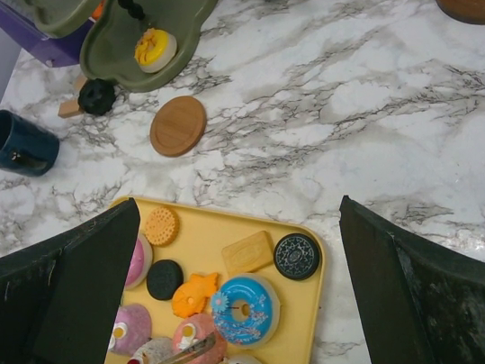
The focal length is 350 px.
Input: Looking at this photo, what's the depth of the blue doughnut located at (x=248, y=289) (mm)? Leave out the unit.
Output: 341
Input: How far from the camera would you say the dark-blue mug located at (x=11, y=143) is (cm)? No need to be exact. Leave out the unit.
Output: 51
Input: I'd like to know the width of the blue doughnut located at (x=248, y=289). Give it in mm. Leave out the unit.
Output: 63
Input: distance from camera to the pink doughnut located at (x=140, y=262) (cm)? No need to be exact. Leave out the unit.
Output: 41
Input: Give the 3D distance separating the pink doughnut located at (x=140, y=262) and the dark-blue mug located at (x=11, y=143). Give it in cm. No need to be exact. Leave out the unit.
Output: 29
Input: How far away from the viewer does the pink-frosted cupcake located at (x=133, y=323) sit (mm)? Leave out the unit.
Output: 390
